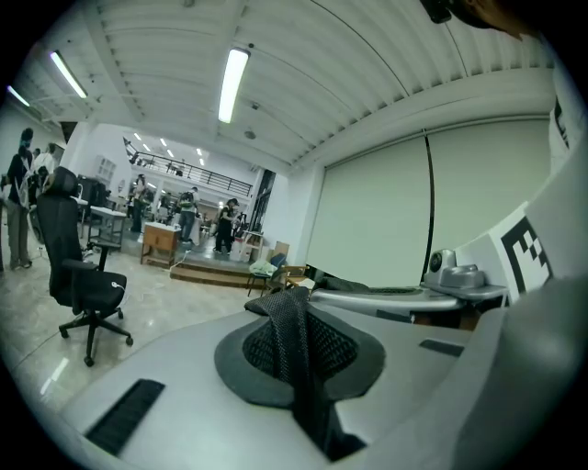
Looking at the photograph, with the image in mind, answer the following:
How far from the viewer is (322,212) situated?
7.427ft

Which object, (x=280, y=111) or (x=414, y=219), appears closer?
(x=414, y=219)

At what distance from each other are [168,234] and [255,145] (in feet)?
7.956

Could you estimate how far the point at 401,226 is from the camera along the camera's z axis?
114.8 cm

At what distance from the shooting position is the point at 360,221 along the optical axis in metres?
1.589

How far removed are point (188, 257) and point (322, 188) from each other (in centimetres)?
287.7

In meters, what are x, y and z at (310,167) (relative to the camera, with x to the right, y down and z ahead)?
(0.289, -1.274, 2.532)

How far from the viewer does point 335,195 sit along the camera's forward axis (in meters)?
2.066

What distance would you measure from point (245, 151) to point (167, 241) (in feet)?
7.850

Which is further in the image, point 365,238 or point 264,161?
point 264,161

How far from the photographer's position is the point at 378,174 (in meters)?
1.458

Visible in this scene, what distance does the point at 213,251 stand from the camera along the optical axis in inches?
131.85

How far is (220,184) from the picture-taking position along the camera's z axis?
4.830m

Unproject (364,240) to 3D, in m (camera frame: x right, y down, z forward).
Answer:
(0.796, 0.082, 1.497)

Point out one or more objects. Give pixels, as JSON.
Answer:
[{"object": "black mesh strap", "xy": [297, 341]}]

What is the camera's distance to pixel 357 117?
1439mm

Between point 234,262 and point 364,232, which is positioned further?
point 234,262

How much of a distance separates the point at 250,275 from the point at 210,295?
2.595 feet
